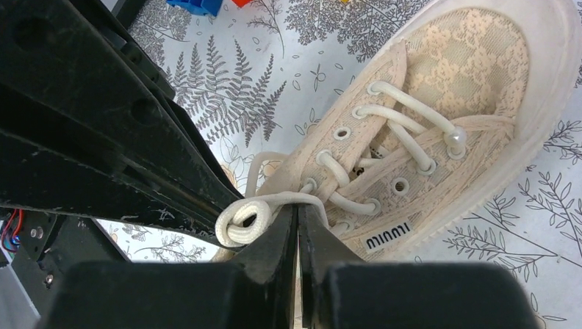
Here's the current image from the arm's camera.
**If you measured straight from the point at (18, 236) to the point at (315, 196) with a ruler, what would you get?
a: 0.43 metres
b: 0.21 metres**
a: 0.43 metres

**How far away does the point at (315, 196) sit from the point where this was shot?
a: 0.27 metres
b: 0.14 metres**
b: 0.14 metres

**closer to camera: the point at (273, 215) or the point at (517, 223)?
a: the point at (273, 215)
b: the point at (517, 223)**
a: the point at (273, 215)

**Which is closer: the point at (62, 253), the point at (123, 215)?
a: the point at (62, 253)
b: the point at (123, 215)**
b: the point at (123, 215)

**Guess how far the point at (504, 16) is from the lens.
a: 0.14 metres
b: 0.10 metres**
a: 0.14 metres

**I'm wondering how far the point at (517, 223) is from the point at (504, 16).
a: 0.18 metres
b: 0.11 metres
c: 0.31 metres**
b: 0.11 metres

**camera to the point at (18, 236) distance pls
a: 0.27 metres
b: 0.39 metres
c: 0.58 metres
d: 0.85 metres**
b: 0.39 metres

